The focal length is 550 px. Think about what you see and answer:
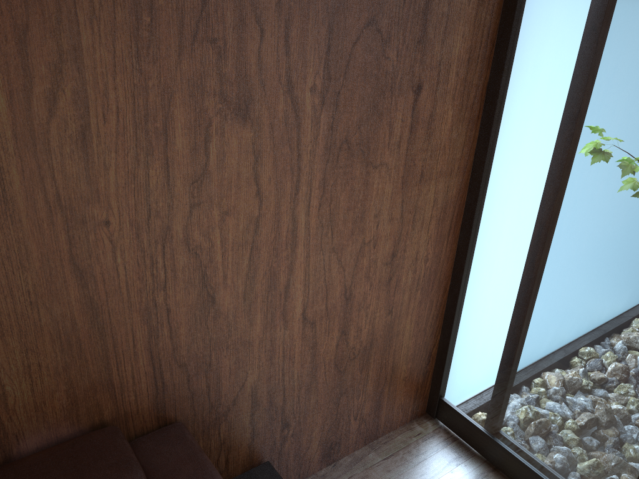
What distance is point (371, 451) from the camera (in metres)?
1.95

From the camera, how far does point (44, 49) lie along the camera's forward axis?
90cm

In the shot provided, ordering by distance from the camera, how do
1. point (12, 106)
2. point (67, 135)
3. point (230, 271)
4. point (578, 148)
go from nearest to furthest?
1. point (12, 106)
2. point (67, 135)
3. point (230, 271)
4. point (578, 148)

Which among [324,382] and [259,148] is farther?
[324,382]

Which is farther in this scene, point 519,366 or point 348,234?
point 519,366

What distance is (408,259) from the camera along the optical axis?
67.0 inches

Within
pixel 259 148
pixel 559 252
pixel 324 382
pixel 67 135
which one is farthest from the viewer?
pixel 324 382

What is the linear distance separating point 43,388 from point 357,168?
871 millimetres

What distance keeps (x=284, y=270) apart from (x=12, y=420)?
67 cm

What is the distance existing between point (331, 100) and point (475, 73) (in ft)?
1.67

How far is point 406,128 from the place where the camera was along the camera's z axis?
58.2 inches

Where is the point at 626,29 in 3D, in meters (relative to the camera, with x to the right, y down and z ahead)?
(0.70, -0.50, 1.30)

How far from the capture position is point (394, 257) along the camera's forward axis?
5.44ft

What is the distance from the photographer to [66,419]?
47.0 inches

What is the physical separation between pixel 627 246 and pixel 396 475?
104 cm

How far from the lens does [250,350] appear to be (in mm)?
1445

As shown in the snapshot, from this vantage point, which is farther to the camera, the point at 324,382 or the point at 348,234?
the point at 324,382

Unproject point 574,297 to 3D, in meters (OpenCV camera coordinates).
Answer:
(0.69, 0.15, 1.55)

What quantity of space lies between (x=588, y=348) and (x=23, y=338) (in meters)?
1.40

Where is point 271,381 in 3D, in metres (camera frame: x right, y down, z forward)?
(-0.16, 0.39, 1.54)

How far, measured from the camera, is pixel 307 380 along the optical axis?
1.63m

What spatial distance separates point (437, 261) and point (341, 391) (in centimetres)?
52

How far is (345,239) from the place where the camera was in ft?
4.93
